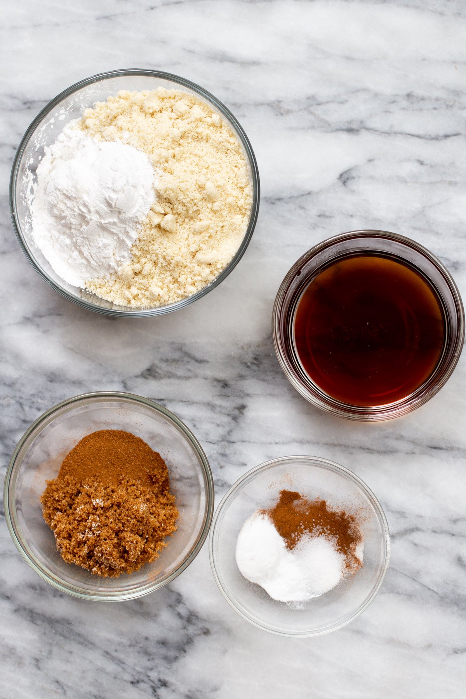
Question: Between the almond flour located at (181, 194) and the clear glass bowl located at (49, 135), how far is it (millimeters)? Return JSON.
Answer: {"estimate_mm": 94}

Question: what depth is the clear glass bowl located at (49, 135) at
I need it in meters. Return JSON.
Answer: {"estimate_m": 0.383}

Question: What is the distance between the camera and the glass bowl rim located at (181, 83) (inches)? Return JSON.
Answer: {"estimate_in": 14.6}

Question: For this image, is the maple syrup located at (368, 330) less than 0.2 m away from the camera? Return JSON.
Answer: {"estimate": false}

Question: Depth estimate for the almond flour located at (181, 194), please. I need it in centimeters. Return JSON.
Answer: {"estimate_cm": 35.5}

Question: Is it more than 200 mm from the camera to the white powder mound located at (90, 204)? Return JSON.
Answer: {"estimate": true}

